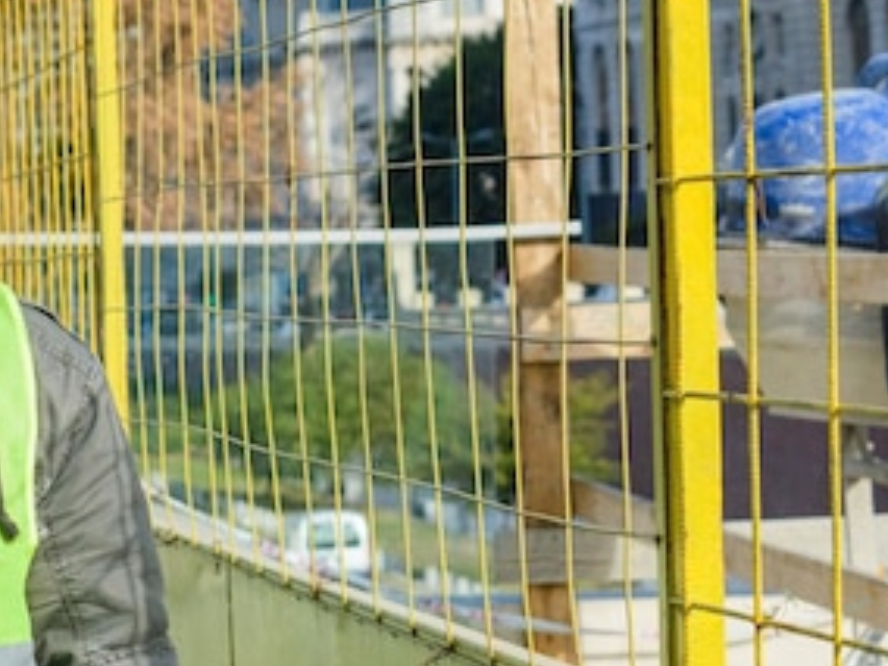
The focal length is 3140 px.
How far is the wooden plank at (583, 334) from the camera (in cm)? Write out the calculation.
Edges: (514, 338), (652, 332)
Real span ≈ 26.6 cm
Span in the image = sqrt((652 - 514)^2 + (338 - 332)^2) = 138 px
Distance = focal length * real span / span in the image = 3140 * 26.6 / 138 = 605.2 cm
